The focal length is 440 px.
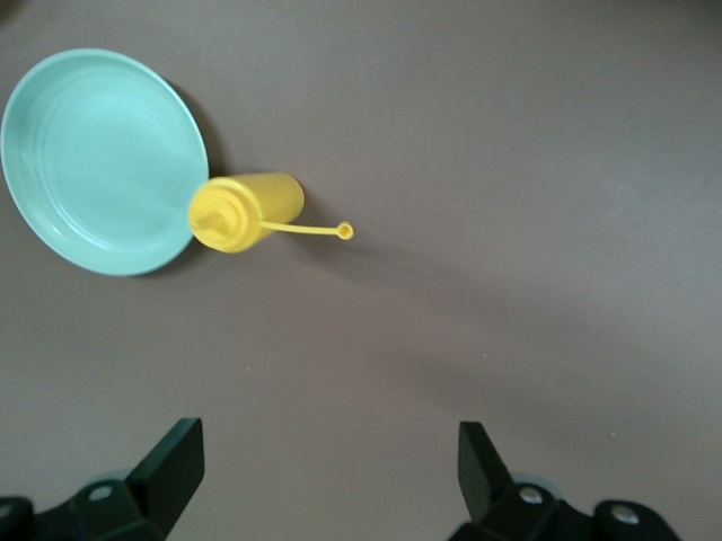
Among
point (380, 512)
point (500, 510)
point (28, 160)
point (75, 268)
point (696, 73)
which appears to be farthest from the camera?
point (380, 512)

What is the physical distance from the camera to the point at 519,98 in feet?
1.210

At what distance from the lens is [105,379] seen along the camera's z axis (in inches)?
18.90

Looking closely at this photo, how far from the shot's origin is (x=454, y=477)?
18.41 inches

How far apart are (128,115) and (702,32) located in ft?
1.613

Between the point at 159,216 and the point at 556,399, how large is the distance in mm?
430

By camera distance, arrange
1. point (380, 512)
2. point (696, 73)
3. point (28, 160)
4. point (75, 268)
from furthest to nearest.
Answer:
point (380, 512)
point (75, 268)
point (28, 160)
point (696, 73)

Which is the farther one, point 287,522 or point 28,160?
point 287,522

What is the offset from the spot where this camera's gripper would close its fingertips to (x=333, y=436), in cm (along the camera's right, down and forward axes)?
(-2.2, 11.8, 30.6)

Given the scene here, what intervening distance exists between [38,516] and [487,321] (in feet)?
1.222

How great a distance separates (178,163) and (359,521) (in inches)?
16.89

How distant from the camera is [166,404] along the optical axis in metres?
0.480

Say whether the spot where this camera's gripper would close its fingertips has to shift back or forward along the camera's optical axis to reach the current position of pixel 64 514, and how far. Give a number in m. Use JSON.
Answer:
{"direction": "back", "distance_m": 0.064}

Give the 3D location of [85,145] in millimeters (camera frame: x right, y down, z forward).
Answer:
(-264, -120, 410)

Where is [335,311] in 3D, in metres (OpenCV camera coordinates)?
(-0.028, 0.039, 0.432)

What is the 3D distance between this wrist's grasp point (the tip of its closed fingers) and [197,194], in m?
0.176

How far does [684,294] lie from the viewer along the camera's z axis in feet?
1.301

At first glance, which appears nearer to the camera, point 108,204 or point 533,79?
point 533,79

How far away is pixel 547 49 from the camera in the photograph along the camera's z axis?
0.358 metres

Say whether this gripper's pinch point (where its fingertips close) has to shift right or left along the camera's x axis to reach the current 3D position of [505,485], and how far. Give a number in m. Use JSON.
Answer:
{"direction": "right", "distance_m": 0.048}

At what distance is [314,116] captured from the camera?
38.8cm

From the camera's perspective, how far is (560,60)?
14.13 inches

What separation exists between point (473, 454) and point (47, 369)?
1.734 feet

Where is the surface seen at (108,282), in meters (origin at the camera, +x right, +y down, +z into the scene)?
(-0.265, 0.010, 0.450)

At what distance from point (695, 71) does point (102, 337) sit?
61.1 cm

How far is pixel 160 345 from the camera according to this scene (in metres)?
0.463

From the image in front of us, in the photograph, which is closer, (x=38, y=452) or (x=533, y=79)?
(x=533, y=79)
